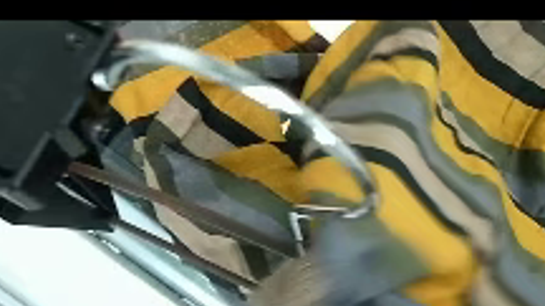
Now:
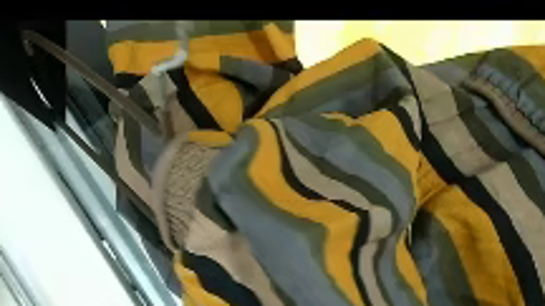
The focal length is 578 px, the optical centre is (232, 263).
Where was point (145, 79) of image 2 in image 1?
[161, 113]
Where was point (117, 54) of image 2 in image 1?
[122, 101]
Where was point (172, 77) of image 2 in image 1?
[189, 99]
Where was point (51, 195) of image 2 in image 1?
[105, 268]
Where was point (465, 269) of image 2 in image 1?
out of view
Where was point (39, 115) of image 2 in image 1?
[87, 224]
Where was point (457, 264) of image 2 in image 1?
out of view
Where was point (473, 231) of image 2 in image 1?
out of view
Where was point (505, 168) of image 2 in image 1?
out of view
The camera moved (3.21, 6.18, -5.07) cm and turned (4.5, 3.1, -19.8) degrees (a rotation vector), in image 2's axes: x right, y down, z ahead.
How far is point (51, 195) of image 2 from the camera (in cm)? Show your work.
In image 1: (105, 268)
Lens distortion: small
With the camera's turn undone = (105, 268) rotated by (-4.5, -3.1, 19.8) degrees = (70, 264)
Shift in y = 264 - 195 = 69 px
Pixels from centre = 264 - 263 = 1 px
Depth = (focal length * move down - pixels from centre * move ahead) / shift = (578 * 6.18 - 1 * (-5.07)) / 69 = (3572.04 - (-5.07)) / 69 = 3577.11 / 69 = 51.8 cm
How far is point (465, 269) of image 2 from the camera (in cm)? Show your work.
In image 1: out of view, so can't triangulate
Depth by eye ≈ 43.9 cm
